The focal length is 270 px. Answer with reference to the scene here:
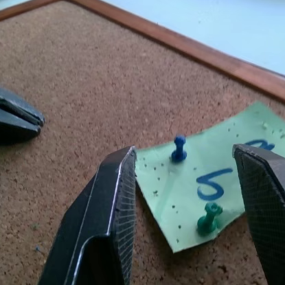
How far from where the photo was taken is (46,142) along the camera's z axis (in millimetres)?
146

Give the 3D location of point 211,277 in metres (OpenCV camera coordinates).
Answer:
(0.025, 0.049, 0.095)

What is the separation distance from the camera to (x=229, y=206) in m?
0.113

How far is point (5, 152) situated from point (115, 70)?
0.088 meters

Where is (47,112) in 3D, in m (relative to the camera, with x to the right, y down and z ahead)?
(-0.057, -0.018, 0.163)

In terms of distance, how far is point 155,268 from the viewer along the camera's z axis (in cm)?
9.9

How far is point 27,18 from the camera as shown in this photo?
0.837 ft

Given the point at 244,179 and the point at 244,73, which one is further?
the point at 244,73

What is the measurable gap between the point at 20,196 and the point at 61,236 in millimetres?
71

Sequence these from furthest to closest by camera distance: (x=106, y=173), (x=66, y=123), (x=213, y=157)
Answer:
(x=66, y=123) → (x=213, y=157) → (x=106, y=173)

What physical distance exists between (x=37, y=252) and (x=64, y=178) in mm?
35

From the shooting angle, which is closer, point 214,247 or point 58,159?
point 214,247

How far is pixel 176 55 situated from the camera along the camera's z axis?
7.68 inches

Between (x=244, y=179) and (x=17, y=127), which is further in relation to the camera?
(x=17, y=127)

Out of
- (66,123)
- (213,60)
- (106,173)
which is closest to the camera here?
(106,173)

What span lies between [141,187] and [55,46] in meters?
0.150

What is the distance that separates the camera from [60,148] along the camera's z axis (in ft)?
0.468

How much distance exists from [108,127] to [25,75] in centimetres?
8.4

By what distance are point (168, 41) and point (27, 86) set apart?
0.351ft

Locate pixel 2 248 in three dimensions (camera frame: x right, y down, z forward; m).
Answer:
(-0.056, 0.042, 0.108)

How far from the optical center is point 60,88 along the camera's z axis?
178 millimetres

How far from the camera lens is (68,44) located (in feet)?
0.708

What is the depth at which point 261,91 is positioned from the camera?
16.1 cm
